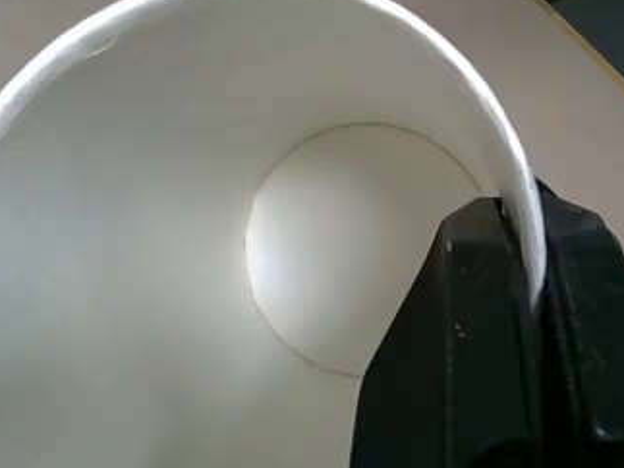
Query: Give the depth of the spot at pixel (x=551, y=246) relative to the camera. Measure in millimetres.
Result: 72 mm
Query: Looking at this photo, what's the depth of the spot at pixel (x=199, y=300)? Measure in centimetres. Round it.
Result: 14 cm
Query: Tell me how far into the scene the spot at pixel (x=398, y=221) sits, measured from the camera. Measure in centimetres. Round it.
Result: 14 cm
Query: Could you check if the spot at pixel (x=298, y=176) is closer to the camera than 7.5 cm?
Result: Nope
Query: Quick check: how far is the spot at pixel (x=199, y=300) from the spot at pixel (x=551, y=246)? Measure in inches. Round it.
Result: 3 in
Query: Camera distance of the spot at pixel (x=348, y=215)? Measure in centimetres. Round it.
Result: 14 cm
